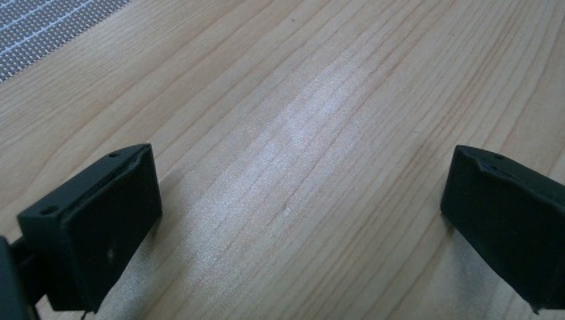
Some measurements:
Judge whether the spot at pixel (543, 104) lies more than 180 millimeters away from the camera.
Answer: No.
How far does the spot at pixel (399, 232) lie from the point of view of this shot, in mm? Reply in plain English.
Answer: 94 millimeters, roughly.
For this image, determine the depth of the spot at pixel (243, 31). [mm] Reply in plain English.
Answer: It's 126 millimeters away.
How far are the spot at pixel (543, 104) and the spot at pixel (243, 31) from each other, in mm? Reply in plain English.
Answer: Best guess: 126 millimeters.
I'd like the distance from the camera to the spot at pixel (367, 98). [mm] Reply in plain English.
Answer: The spot at pixel (367, 98) sits about 113 millimeters away.
